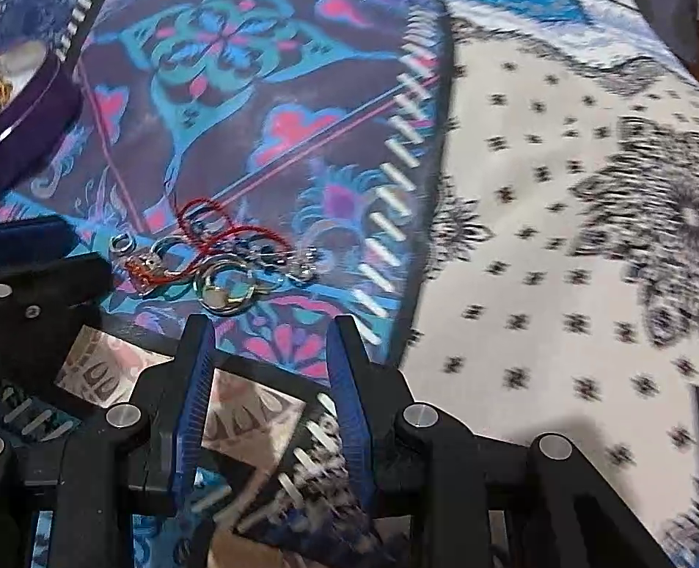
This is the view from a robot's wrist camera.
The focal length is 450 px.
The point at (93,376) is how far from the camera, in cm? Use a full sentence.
Relative to the camera, the point at (93,376) sits at a depth of 13.8 cm.
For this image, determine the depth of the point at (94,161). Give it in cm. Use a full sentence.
The point at (94,161) has a depth from the camera of 17.4 cm.
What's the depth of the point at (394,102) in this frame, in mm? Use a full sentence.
The point at (394,102) has a depth from the camera of 174 mm.
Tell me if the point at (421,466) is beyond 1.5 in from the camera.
yes
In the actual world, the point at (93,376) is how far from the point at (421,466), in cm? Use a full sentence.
The direct distance between the point at (93,376) and the point at (421,466) works out to 11.7 cm.
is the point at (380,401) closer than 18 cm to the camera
yes
